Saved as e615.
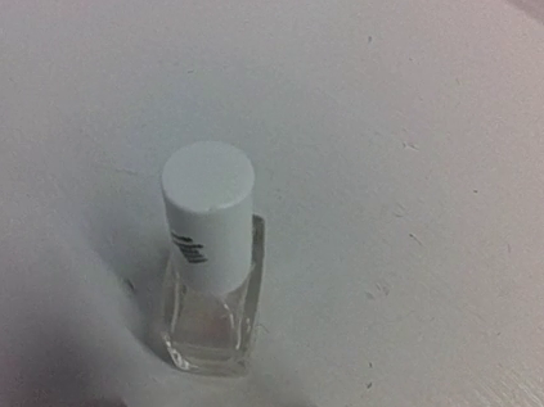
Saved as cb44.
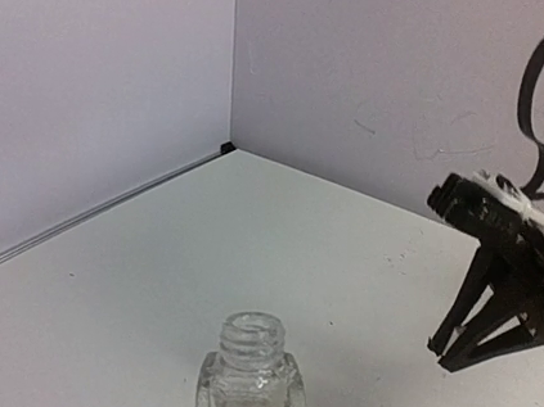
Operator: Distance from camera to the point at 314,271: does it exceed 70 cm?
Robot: no
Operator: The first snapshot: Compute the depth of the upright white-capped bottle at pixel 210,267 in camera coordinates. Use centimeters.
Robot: 8.2 cm
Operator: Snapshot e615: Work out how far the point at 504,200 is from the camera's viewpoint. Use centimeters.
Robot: 16.0 cm
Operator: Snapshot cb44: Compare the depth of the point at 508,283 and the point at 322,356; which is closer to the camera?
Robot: the point at 508,283
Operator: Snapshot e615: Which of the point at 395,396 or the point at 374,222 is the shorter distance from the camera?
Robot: the point at 395,396
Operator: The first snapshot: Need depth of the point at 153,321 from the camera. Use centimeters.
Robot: 12.3 cm
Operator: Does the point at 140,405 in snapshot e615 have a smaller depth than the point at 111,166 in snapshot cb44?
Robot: yes
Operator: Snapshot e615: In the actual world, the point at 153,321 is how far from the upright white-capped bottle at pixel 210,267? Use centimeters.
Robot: 5.3 cm
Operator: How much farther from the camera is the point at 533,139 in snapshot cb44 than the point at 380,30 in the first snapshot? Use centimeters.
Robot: 37.2 cm
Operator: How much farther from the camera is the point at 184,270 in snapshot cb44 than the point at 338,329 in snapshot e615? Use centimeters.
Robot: 43.0 cm
